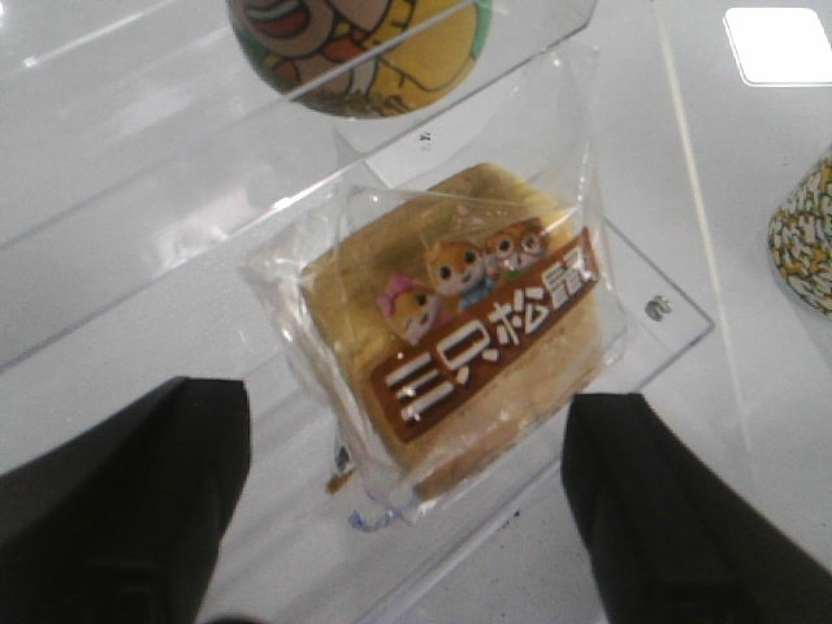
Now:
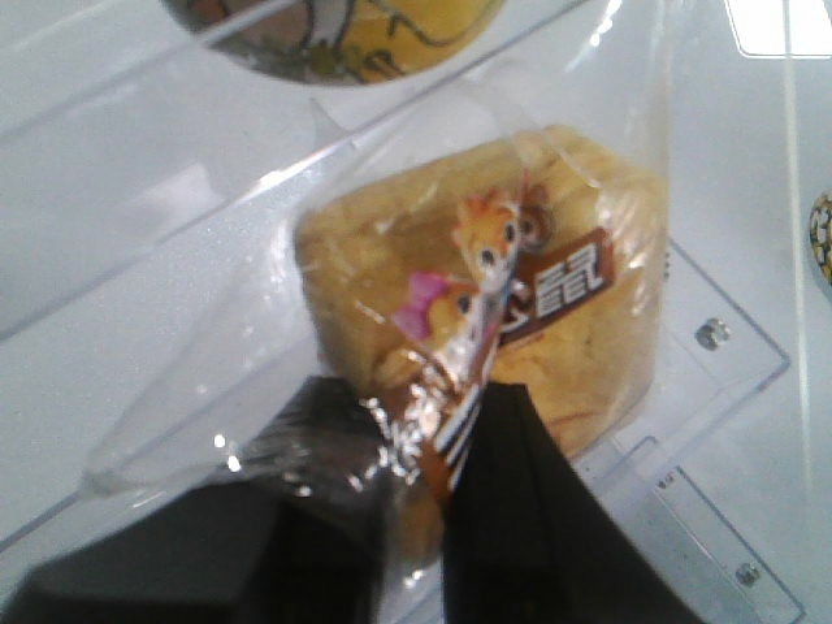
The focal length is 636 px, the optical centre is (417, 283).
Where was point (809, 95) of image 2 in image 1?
[771, 117]
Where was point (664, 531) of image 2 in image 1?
hidden
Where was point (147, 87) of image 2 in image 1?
[195, 121]
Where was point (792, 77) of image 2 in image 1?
[756, 102]
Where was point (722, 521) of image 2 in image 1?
hidden
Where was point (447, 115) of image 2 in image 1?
[452, 140]
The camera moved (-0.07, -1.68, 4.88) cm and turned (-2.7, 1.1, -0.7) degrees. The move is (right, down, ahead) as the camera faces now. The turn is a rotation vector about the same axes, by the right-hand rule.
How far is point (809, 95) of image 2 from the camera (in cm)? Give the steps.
Match in image 1: (771, 117)
Lens distortion: small
Corrected for the turn = (771, 117) rotated by (2.7, -1.1, 0.7) degrees = (762, 91)
Shift in x = 762 - 809 = -47 px
Pixels from centre = 762 - 417 = 345 px
Depth = (focal length × move right - pixels from centre × move ahead) / shift = (636 × (-0.07) - 345 × 4.88) / (-47) = (-44.52 - 1683.6) / (-47) = -1728.12 / (-47) = 36.8 cm
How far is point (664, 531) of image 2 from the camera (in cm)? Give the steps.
Match in image 1: hidden, so can't triangulate
Estimated depth ≈ 26.6 cm
